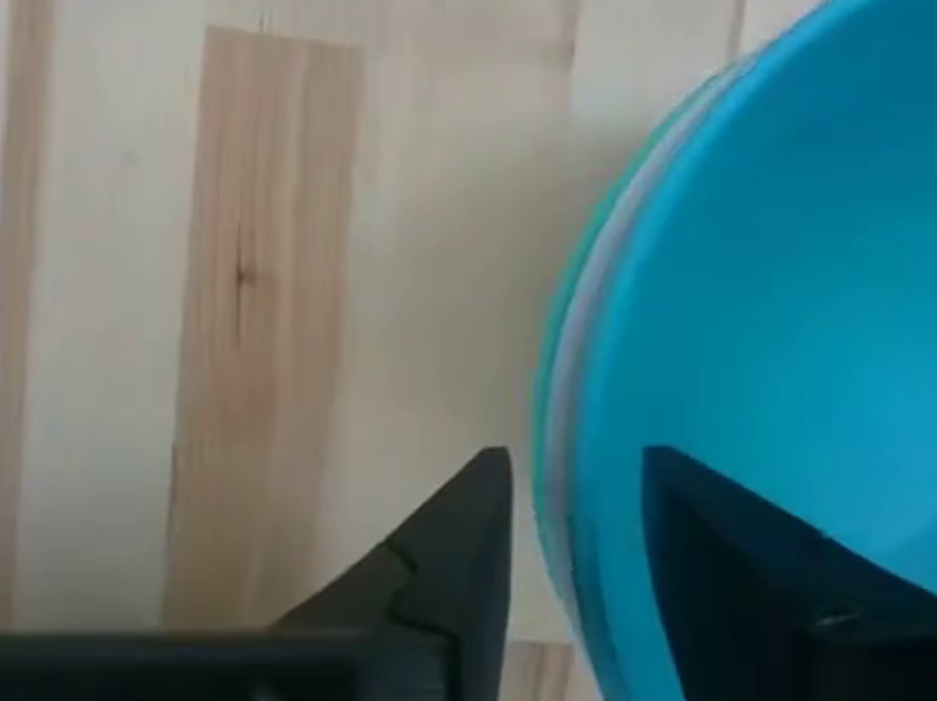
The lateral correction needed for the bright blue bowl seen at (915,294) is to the right.
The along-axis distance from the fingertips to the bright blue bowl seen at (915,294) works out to 58 millimetres.
